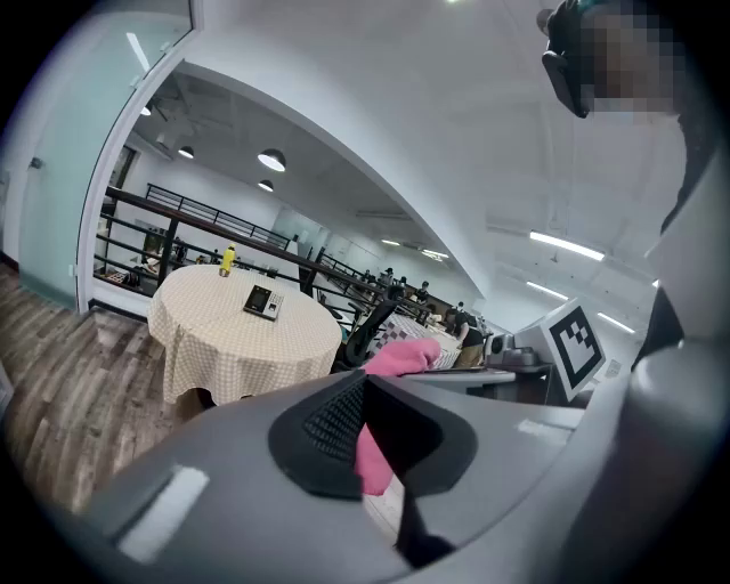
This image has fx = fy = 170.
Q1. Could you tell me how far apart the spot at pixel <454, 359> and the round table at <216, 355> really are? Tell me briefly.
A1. Best guess: 2.60 m.

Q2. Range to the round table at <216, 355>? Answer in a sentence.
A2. The round table at <216, 355> sits about 0.44 m away.

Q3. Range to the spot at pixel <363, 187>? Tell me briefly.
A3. Looks like 5.39 m.

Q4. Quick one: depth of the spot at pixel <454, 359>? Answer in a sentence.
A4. It's 2.17 m away.

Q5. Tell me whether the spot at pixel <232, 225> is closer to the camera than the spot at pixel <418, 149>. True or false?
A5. false

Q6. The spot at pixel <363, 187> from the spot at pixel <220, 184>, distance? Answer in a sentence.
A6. I'd say 5.19 m.

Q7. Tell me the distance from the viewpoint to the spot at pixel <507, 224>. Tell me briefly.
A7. 3.42 m or so.

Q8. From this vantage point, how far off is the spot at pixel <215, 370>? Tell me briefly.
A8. About 0.43 m from the camera.

